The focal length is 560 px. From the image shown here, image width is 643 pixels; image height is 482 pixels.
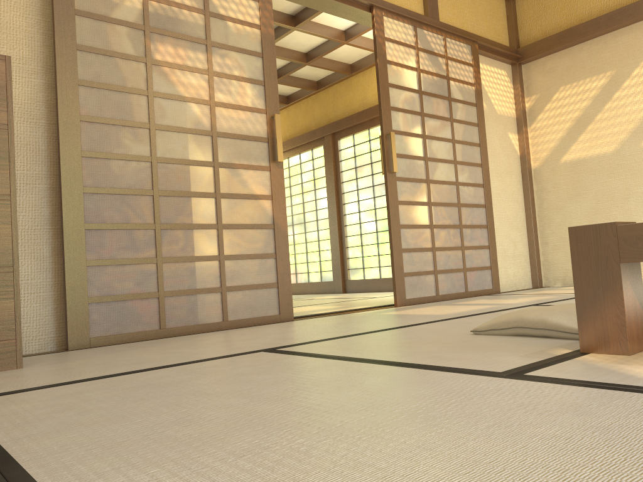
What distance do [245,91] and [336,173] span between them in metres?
4.39

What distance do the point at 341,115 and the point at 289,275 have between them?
4627 mm

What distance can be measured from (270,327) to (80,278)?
3.26ft

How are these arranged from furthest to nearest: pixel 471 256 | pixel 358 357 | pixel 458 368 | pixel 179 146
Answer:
1. pixel 471 256
2. pixel 179 146
3. pixel 358 357
4. pixel 458 368

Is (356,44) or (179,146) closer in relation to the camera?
(179,146)

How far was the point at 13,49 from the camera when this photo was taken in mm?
2689

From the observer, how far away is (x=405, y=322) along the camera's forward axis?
2.79 meters

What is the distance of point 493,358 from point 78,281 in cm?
200

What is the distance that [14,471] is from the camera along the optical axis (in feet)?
2.78

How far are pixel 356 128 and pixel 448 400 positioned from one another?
21.5 feet

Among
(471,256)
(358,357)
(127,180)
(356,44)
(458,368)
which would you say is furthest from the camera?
(356,44)

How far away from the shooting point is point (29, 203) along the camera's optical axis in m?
2.67

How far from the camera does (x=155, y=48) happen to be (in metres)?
3.05

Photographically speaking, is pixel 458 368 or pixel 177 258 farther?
pixel 177 258

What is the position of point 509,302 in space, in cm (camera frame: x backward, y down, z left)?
(-368, 40, -124)

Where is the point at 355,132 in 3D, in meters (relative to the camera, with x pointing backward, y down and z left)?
(-7.43, -1.45, -0.45)

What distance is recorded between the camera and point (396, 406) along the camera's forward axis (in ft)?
3.56

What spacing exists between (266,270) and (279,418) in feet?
7.68

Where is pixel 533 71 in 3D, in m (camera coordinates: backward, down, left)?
(-5.49, -1.67, -2.09)

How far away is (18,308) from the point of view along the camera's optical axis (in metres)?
2.08

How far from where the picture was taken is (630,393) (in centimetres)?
105

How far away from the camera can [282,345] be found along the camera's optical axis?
7.21ft

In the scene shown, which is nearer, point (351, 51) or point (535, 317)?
point (535, 317)
